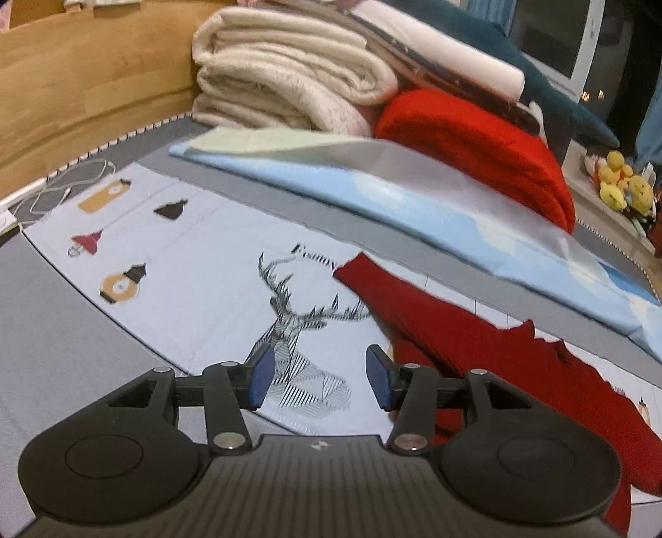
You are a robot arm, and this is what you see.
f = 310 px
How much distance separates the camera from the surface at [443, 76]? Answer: approx. 606 mm
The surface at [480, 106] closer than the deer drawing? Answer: no
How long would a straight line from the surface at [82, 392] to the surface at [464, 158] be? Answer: approx. 793 mm
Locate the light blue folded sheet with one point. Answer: [414, 199]
